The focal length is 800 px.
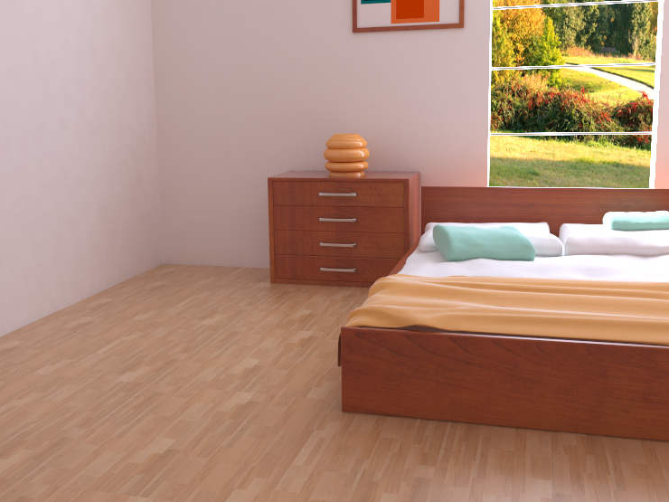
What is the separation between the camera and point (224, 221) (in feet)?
16.8

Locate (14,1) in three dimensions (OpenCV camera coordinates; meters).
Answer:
(-1.49, -1.16, 3.65)

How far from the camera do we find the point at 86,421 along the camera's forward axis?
105 inches

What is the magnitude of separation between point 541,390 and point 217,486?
1.06 metres

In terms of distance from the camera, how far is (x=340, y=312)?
4.03m

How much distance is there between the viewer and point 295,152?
4.93m

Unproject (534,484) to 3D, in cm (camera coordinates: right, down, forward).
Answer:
(55, 64, 224)

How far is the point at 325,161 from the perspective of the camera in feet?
16.1

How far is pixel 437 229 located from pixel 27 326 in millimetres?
2030

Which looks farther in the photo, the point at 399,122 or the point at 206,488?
the point at 399,122

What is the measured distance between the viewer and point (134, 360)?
330 centimetres

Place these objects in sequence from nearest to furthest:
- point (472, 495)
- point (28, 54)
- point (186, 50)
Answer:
1. point (472, 495)
2. point (28, 54)
3. point (186, 50)

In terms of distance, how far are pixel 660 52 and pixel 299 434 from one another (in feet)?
10.1

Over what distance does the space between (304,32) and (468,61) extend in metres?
0.99

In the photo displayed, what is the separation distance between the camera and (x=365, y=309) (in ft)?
9.22

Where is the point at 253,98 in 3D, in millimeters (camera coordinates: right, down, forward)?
(-502, -947, 4928)

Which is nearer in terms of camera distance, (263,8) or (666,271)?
(666,271)

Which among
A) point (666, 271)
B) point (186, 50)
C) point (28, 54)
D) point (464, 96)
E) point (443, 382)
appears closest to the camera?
point (443, 382)

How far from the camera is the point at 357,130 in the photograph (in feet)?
15.8

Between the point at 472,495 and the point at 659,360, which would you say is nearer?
the point at 472,495

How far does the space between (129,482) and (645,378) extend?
5.12ft

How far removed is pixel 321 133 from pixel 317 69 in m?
0.38

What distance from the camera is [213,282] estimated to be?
4.72m
